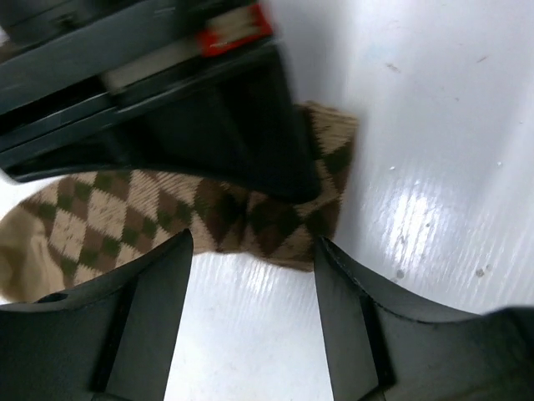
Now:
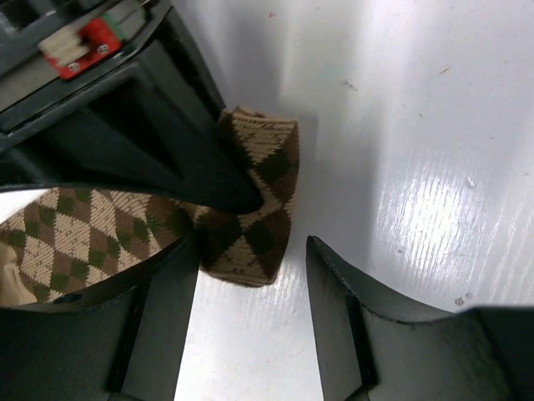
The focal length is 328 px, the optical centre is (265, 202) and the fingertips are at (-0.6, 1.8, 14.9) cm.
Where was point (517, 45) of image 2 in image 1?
out of view
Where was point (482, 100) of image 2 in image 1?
[515, 88]
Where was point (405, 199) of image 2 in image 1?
[438, 178]
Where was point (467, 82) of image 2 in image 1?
[503, 70]
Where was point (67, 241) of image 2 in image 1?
[101, 217]
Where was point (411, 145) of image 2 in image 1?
[446, 128]
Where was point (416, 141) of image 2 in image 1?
[450, 124]
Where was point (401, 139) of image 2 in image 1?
[437, 121]
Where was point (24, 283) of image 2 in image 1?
[52, 256]
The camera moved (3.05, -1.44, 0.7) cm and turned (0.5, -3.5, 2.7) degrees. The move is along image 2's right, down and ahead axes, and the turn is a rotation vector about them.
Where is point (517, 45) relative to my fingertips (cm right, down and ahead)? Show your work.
Match in image 1: out of view, so can't triangulate
Estimated depth ≈ 12.9 cm
Right of the camera ≈ 10.0 cm
Down from the camera ≈ -6.3 cm
Offset = (right, down, depth) − fingertips = (10.0, -6.3, 12.9) − (-0.6, 1.8, 14.9) = (10.6, -8.1, -2.0) cm
Between the fingers? no
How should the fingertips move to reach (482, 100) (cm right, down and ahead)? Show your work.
Match in image 1: (515, 88)
Lens distortion: small
Without the rotation = (515, 88) rotated by (-0.5, 3.5, -2.7) degrees = (541, 73)
Parallax in x = 541 − 482 = 59 px
Pixels from centre = 541 − 265 = 276 px
Depth = (focal length × move right − pixels from centre × move ahead) ÷ parallax = (328 × 3.05 − 276 × 0.7) ÷ 59 = (1000.4 − 193.2) ÷ 59 = 807.2 ÷ 59 = 13.7 cm
Right of the camera = (x − centre x) × depth ÷ focal length = (482 − 265) × 13.7 ÷ 328 = 9.1 cm
Down from the camera = (y − centre y) × depth ÷ focal length = (100 − 202) × 13.7 ÷ 328 = -4.3 cm
Offset = (right, down, depth) − fingertips = (9.1, -4.3, 13.7) − (-0.6, 1.8, 14.9) = (9.7, -6.1, -1.2) cm
Between the fingers? no
